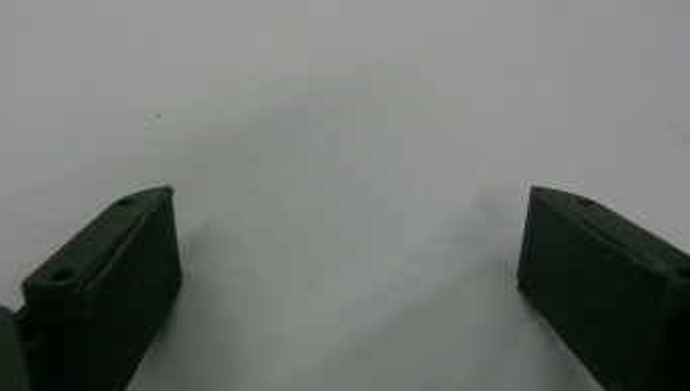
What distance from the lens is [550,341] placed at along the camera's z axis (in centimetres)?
10.3

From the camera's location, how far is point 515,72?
14.1cm

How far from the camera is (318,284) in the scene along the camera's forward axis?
0.104 metres

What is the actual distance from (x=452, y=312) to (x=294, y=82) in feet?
0.255

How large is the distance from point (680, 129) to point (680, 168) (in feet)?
0.048

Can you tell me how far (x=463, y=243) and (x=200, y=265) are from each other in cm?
6.4

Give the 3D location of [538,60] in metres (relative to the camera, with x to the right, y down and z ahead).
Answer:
(0.062, -0.043, 0.144)

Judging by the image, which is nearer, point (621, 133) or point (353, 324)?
point (353, 324)

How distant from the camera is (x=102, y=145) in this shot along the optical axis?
11.6 cm

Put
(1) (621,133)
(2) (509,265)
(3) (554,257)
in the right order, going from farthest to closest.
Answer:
(1) (621,133) > (2) (509,265) > (3) (554,257)

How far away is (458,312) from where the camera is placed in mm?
104

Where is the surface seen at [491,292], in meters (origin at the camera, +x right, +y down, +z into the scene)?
(0.034, 0.023, 0.107)

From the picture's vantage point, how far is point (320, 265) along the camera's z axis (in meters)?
0.106

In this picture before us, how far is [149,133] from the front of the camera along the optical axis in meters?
0.119

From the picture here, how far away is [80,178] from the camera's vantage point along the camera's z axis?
111 mm

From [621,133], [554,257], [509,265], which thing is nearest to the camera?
[554,257]

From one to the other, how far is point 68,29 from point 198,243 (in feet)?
0.291

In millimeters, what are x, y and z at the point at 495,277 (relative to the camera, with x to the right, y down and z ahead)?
(36, 20, 109)

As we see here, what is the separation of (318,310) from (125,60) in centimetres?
9.6

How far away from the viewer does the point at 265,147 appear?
0.120 meters

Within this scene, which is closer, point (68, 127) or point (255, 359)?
point (255, 359)

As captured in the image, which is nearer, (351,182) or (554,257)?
(554,257)
